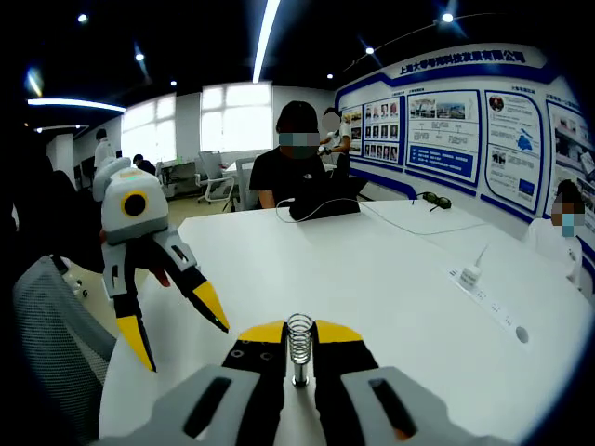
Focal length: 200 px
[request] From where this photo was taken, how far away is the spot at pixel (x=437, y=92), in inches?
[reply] Approximately 57.6 in
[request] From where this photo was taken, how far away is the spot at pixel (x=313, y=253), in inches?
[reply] Approximately 15.3 in
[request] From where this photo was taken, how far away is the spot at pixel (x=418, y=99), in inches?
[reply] Approximately 70.6 in
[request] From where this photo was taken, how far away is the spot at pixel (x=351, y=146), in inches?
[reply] Approximately 145.5 in
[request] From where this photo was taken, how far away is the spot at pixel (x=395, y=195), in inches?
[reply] Approximately 107.6 in
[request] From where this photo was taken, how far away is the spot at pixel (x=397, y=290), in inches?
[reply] Approximately 10.9 in
